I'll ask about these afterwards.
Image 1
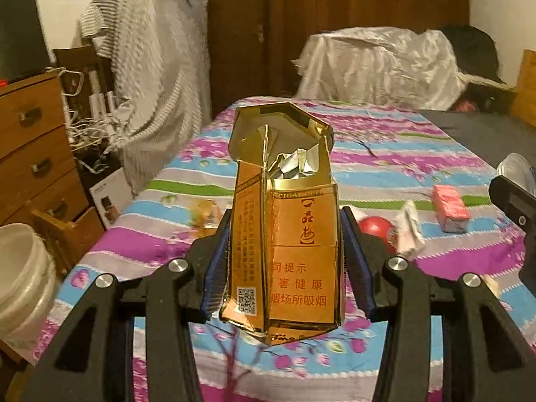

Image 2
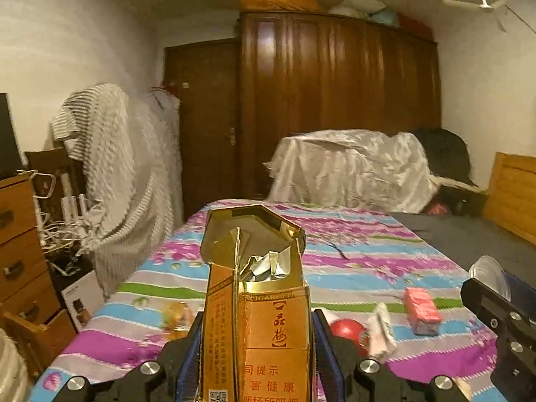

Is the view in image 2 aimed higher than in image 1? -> yes
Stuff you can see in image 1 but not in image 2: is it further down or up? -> down
